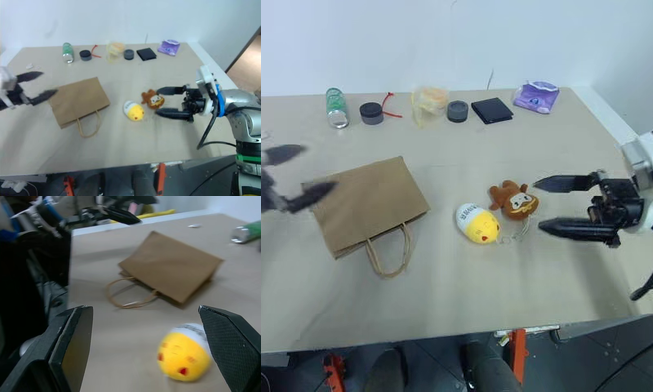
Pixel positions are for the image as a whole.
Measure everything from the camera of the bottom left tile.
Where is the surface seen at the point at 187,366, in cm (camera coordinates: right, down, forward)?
(6.6, 8.2, 18.3)

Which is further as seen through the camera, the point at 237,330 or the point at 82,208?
the point at 82,208

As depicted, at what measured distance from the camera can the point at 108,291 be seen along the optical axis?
0.381 metres

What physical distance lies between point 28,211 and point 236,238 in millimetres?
594

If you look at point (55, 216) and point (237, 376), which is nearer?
point (237, 376)

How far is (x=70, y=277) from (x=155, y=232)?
27.4cm

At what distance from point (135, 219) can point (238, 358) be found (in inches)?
13.49

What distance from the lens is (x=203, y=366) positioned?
0.187 meters

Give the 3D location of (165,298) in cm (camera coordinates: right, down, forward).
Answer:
(7.7, 0.9, 34.5)

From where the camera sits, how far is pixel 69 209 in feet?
1.118

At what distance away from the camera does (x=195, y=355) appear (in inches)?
7.34

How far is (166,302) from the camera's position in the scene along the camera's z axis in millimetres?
337

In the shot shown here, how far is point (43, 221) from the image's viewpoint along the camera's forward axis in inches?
13.48

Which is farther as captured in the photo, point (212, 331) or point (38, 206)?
point (38, 206)

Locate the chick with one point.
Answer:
(184, 353)

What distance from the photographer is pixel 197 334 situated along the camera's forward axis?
0.678 ft

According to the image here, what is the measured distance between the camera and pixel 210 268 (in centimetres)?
33.0

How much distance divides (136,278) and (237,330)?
0.306 metres
